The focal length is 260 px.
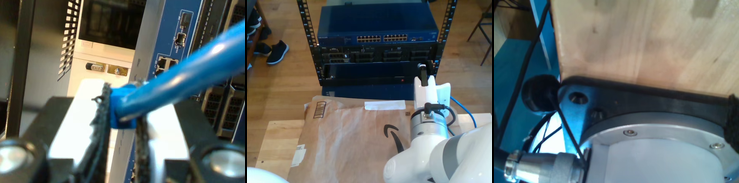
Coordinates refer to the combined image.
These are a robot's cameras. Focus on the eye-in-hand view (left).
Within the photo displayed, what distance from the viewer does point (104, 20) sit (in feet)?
8.781

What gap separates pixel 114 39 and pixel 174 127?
107.19 inches

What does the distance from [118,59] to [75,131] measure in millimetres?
2808

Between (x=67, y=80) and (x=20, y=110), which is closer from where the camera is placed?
(x=20, y=110)

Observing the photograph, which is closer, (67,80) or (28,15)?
(28,15)

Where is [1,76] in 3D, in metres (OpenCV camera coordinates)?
(-0.365, -0.044, 0.802)

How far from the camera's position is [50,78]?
0.456 m

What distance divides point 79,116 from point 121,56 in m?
2.797

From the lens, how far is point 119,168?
0.434m

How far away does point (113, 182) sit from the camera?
479 mm

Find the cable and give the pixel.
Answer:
[195,68]

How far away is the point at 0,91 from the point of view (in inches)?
32.04

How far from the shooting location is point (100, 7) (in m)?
2.643

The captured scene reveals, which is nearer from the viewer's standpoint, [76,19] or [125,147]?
[125,147]

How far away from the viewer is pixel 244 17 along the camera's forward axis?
303mm

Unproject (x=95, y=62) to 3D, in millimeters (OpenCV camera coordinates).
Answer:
(-295, -319, 2856)

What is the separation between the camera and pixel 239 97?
1.085 feet

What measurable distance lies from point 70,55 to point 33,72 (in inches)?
11.56
